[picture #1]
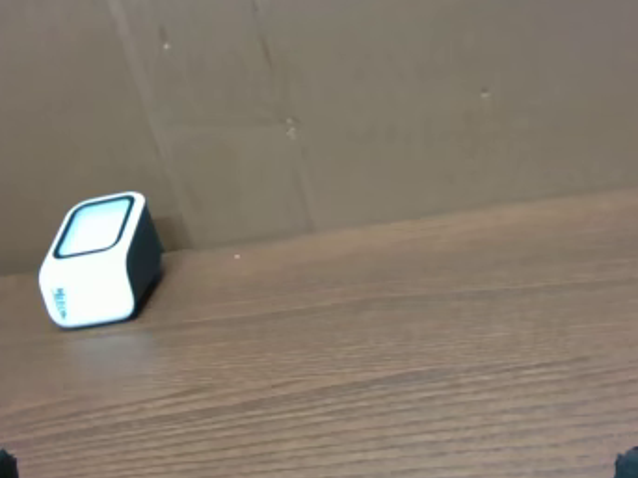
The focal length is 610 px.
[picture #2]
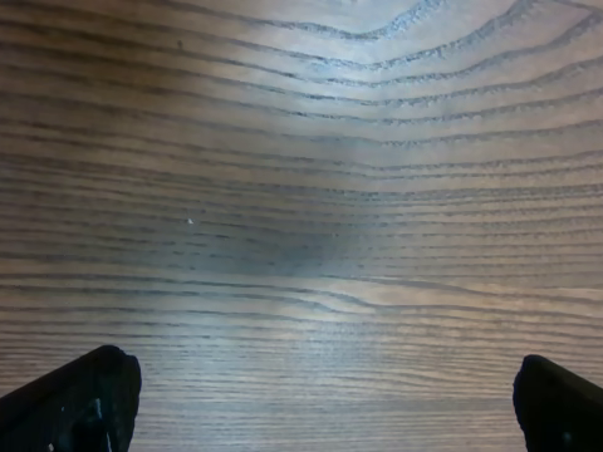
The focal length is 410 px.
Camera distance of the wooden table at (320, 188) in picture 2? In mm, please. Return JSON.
{"value_mm": 162}
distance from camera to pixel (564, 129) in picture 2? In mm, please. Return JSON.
{"value_mm": 165}
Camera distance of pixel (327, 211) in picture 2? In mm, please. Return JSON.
{"value_mm": 166}
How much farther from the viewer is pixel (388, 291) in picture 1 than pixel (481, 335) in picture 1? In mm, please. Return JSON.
{"value_mm": 83}
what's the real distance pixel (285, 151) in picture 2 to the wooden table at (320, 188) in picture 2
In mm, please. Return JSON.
{"value_mm": 21}
